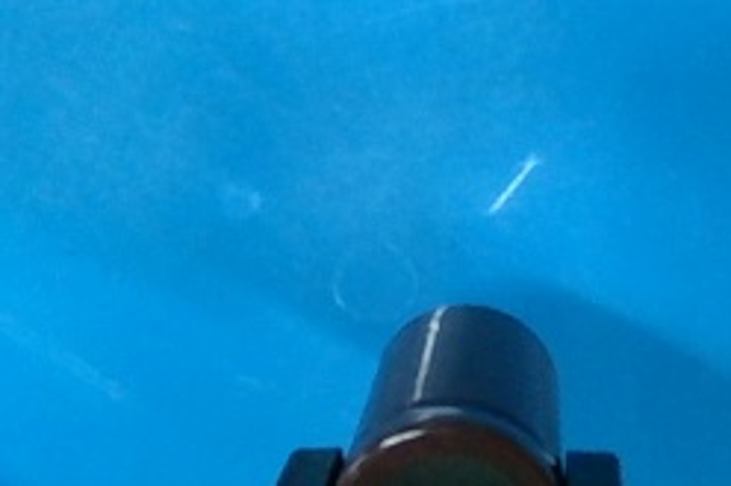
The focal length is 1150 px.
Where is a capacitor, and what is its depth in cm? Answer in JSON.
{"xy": [455, 440], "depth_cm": 14.9}
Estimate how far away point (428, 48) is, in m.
0.20
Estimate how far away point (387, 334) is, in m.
0.21
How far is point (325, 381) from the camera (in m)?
0.22
